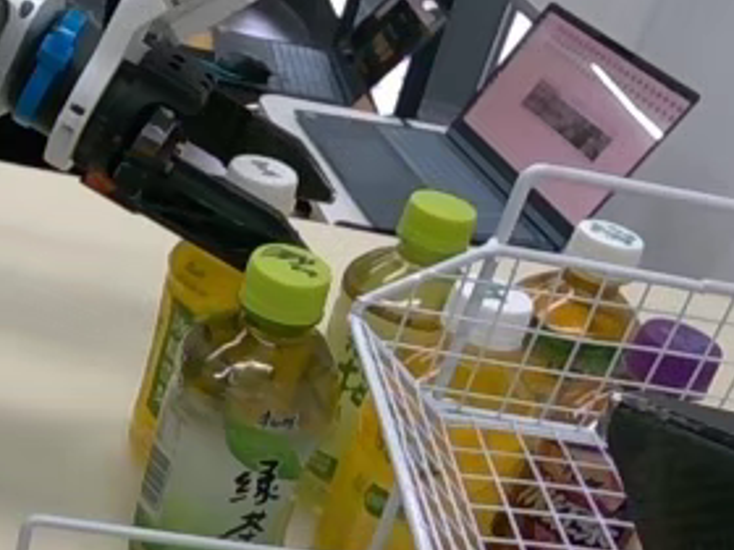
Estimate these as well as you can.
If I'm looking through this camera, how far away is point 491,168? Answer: Point 491,168 has a depth from the camera of 130 centimeters.
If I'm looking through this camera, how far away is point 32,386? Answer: Point 32,386 has a depth from the camera of 48 centimeters.
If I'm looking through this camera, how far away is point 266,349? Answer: Point 266,349 has a depth from the camera of 35 centimeters.
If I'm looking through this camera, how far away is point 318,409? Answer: Point 318,409 has a depth from the camera of 36 centimeters.
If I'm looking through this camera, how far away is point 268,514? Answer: Point 268,514 has a depth from the camera of 37 centimeters.
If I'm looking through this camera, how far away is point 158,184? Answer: Point 158,184 has a depth from the camera of 38 centimeters.
